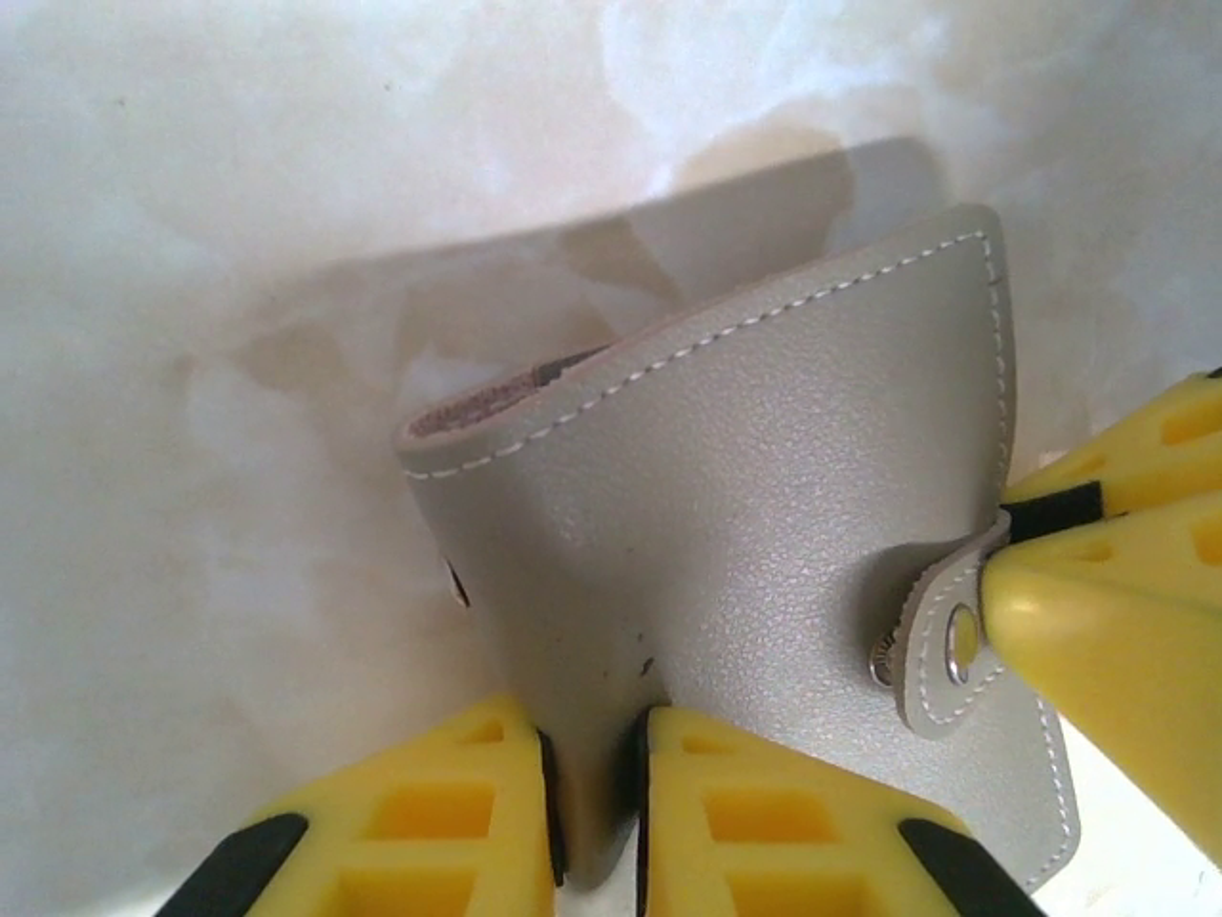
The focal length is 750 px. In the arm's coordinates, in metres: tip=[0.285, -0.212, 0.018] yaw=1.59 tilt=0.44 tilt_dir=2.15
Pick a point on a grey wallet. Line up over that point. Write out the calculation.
Grey wallet: pixel (690, 514)
Spot straight below the gripper: (604, 739)
Offset right in the picture ≈ 0.006 m
Offset up in the picture ≈ 0.031 m
Picture right, in the arm's axes = (cos(yaw), sin(yaw)) = (cos(1.59), sin(1.59)) = (-0.019, 1.000)
Picture up, in the arm's axes = (-sin(yaw), cos(yaw)) = (-1.000, -0.019)
Move = offset right × picture right + offset up × picture up = 0.006 × (-0.019, 1.000) + 0.031 × (-1.000, -0.019) = (-0.031, 0.005) m
Target = tip + move = (0.285, -0.212) + (-0.031, 0.005) = (0.254, -0.207) m
Length of the move = √((-0.031)² + 0.005²) = 0.031 m
Lined up before moving (within 0.02 m)? 0.031 ≥ 0.02, so no
